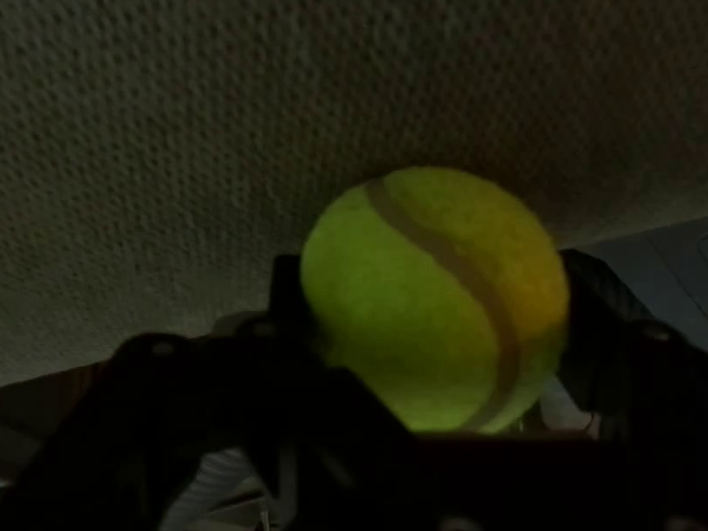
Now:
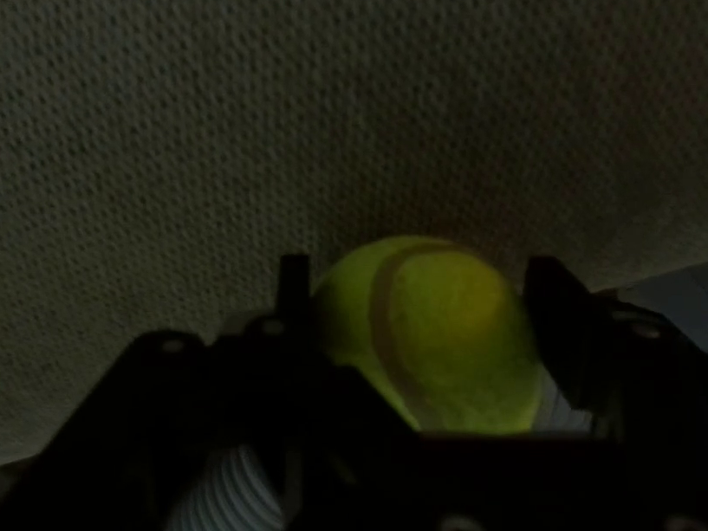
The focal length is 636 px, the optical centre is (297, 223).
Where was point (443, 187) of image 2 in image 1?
[397, 139]
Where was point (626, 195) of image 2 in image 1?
[599, 157]
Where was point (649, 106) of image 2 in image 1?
[640, 58]
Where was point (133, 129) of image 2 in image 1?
[18, 49]
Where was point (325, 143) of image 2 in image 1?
[259, 80]
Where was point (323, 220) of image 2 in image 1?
[256, 170]
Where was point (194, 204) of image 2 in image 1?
[100, 145]
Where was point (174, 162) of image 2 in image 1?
[73, 93]
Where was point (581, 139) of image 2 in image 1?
[558, 92]
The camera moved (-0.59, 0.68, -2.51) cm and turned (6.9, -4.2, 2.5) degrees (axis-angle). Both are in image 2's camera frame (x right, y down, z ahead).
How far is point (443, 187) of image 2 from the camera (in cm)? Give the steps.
Match in image 1: (397, 139)
Lens distortion: small
Corrected for the turn = (397, 139) rotated by (-6.9, 4.2, -2.5) degrees = (442, 210)
Parallax in y = 210 - 187 = 23 px
Pixels from centre = 210 - 223 = -13 px
Depth = (focal length · move down - pixels from centre · move ahead) / parallax = (636 · 0.68 - (-13) · (-2.51)) / 23 = (432.48 - 32.63) / 23 = 399.85 / 23 = 17.4 cm
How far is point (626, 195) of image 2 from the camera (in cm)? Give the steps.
Match in image 1: (599, 157)
Lens distortion: small
Corrected for the turn = (599, 157) rotated by (-6.9, 4.2, -2.5) degrees = (654, 218)
Parallax in x = 654 - 626 = 28 px
Pixels from centre = 654 - 297 = 357 px
Depth = (focal length · move right - pixels from centre · move ahead) / parallax = (636 · (-0.59) - 357 · (-2.51)) / 28 = (-375.24 - (-896.07)) / 28 = 520.83 / 28 = 18.6 cm
